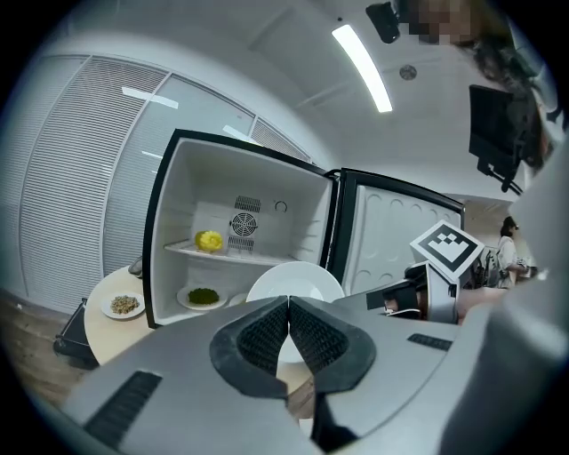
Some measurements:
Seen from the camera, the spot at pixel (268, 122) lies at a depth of 146.5 cm.
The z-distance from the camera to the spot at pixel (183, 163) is 24.8 cm.
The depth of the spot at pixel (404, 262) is 25.5 cm.
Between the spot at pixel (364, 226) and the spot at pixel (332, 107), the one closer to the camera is the spot at pixel (364, 226).
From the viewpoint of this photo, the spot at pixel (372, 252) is 27.3 cm away.
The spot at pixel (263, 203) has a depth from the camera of 48.1 cm.
